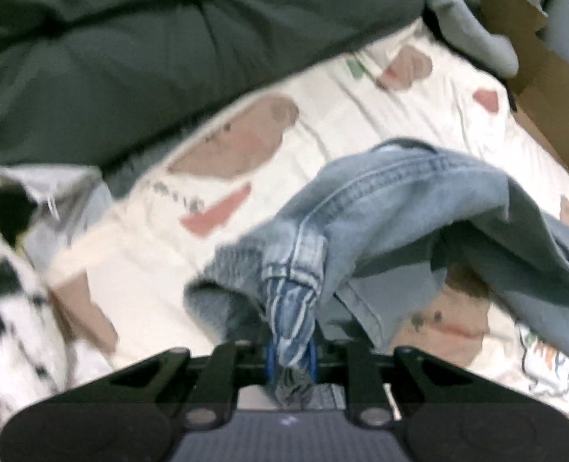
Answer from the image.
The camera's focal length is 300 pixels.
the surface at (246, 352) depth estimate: 96 millimeters
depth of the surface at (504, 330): 310 millimeters
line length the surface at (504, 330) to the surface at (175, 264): 427 millimeters
